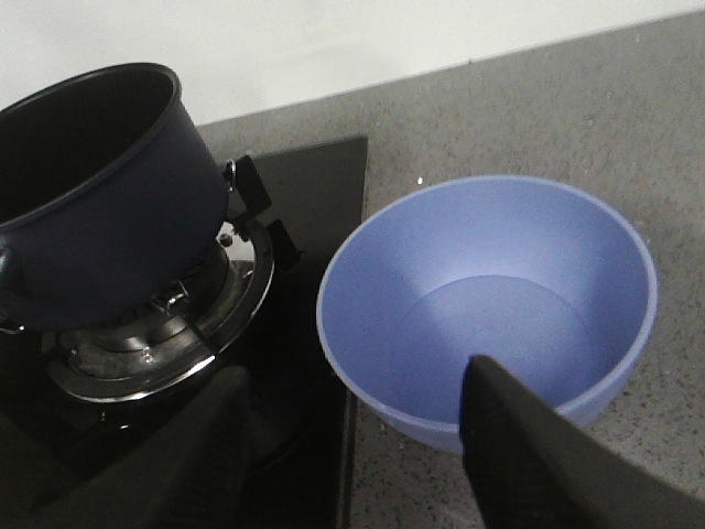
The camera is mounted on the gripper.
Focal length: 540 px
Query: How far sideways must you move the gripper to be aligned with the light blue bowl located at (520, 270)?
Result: Right 9.6 cm.
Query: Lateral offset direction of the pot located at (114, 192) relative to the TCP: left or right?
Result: Left.
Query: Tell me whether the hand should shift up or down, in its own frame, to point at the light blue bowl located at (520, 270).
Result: Down.
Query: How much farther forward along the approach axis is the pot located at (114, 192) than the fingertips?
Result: 16.2 cm.
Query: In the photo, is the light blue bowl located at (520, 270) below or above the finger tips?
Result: Above.
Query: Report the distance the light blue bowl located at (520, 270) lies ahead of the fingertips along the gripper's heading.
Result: 18.7 cm.
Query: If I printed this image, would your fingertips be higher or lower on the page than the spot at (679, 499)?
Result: Higher.
